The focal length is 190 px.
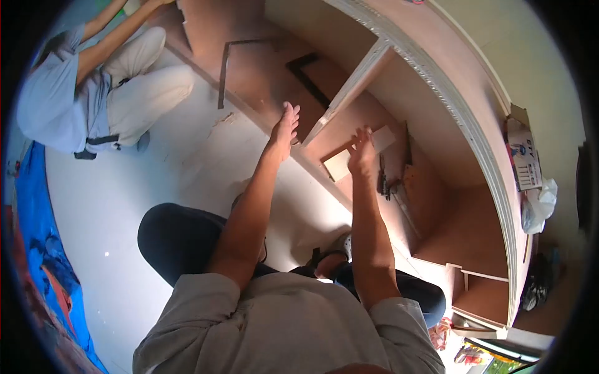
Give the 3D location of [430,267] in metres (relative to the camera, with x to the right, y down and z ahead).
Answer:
(0.675, 0.399, 0.752)

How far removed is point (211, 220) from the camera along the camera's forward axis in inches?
14.93

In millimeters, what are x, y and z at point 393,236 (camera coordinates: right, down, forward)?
(404, 202, 729)

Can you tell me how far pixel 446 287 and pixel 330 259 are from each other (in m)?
0.825

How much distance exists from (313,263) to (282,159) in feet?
0.902

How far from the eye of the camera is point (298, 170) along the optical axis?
2.624 feet

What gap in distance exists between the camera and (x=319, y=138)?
677 mm

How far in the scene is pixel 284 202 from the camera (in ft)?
2.472

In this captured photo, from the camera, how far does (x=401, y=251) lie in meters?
0.729

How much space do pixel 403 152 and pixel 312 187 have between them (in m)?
0.431

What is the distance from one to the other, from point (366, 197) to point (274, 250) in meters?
0.439

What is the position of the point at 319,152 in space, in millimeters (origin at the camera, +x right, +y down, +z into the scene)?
(75, -134, 686)

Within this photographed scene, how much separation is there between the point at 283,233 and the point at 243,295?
0.433m

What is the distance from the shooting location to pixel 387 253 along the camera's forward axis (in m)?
0.364

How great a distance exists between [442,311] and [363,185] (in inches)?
16.72

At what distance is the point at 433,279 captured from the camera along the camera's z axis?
752 millimetres

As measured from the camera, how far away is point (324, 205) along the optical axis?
781mm

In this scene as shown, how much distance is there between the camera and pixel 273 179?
430 mm
